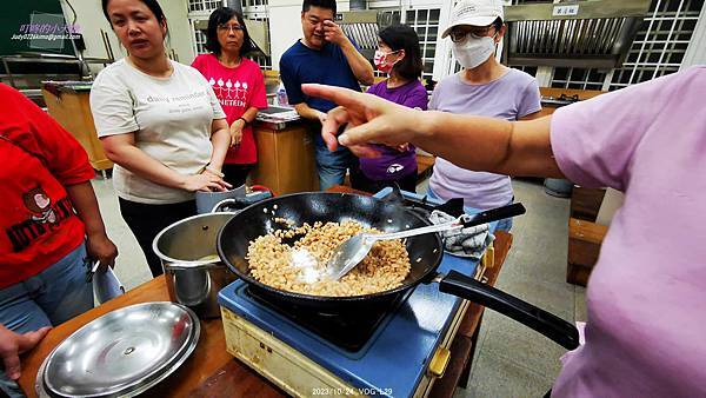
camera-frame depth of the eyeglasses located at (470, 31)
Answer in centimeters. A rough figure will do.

105 centimeters

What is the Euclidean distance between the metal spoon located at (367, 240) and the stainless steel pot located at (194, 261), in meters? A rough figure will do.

0.27 meters

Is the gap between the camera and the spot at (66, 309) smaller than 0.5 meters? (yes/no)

no

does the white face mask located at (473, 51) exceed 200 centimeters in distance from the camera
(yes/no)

no

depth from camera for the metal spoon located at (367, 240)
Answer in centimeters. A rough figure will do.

60 centimeters

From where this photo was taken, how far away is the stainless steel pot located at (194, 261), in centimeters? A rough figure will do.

58 centimeters

